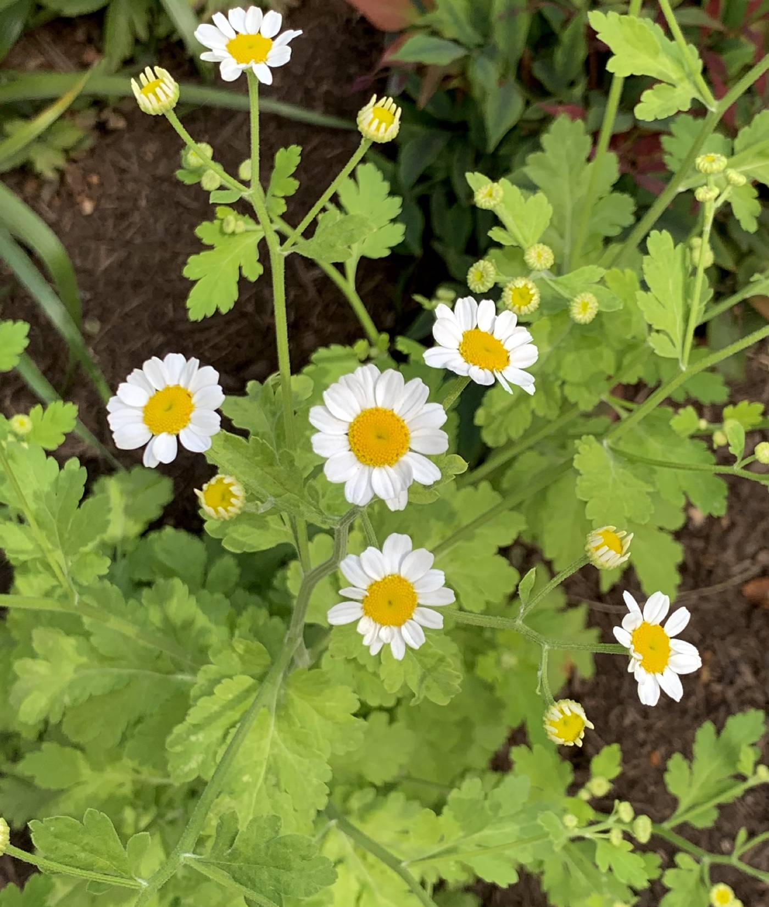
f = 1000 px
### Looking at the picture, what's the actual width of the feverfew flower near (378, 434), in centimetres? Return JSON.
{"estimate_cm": 2.0}

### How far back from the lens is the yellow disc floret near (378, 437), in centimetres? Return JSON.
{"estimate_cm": 14.0}

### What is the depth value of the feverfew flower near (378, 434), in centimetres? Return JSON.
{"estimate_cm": 14.0}

